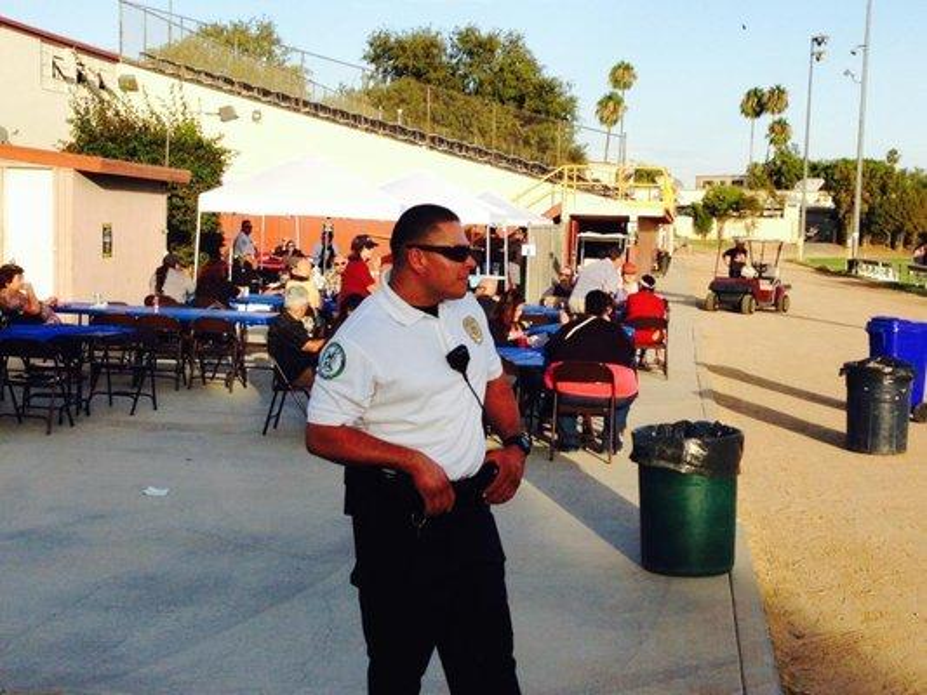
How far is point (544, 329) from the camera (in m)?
12.86
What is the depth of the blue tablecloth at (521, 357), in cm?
1003.9
